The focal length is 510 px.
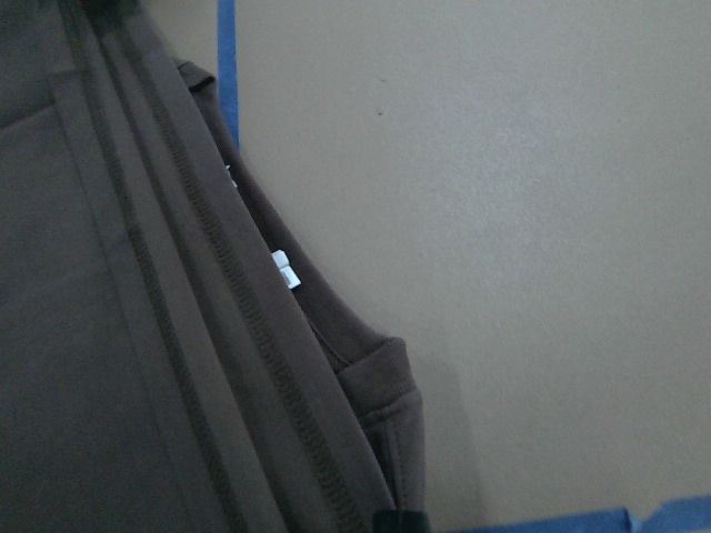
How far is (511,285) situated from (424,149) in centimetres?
7.6

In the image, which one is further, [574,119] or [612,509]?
[574,119]

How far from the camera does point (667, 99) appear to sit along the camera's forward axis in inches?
9.29

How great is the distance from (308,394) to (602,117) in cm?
18.0

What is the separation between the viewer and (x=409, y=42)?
0.266 meters

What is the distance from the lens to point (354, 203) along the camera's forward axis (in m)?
0.227

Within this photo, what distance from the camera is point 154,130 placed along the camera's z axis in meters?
0.243

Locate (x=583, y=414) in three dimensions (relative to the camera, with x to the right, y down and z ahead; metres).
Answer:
(0.080, 0.053, 0.180)

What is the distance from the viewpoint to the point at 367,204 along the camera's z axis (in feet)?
0.743

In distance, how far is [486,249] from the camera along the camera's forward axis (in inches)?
8.34

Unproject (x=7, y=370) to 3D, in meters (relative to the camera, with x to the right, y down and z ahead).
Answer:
(-0.144, 0.043, 0.211)

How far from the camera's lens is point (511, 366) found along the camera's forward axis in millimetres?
190

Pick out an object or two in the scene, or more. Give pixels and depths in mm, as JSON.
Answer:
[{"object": "small white tag", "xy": [286, 271], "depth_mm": 212}]

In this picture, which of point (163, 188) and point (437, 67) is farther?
point (437, 67)

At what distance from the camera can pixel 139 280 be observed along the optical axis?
21.5cm

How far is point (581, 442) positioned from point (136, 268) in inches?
7.29

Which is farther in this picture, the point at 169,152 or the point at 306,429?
the point at 169,152

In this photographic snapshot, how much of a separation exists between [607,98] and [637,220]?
6.6 centimetres
